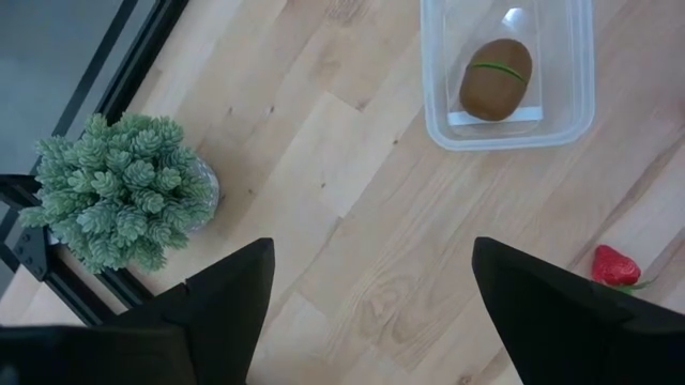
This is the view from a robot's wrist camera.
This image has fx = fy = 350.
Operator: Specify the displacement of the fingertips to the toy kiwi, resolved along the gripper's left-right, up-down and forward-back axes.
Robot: 10.8cm right, 4.8cm up and 19.1cm forward.
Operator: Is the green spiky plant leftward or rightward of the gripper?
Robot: Left.
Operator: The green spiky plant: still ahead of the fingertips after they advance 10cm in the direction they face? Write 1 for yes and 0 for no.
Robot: 1
